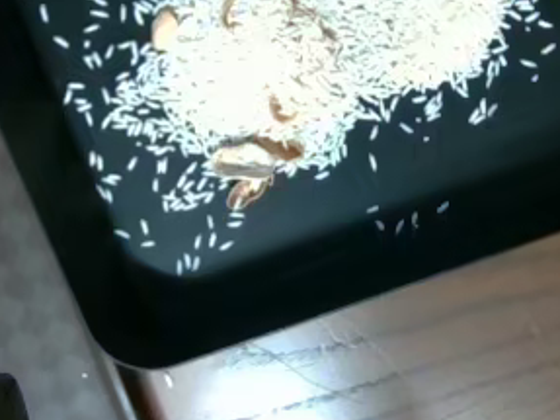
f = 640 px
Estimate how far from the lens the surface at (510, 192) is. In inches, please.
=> About 10.4 inches.
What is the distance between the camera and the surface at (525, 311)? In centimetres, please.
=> About 27.8 centimetres.
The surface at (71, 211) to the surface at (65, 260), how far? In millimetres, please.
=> About 23 millimetres.
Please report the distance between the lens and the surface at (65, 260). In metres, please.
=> About 0.250 metres.
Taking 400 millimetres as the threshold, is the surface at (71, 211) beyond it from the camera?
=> No.
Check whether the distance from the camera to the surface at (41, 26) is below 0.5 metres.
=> Yes.
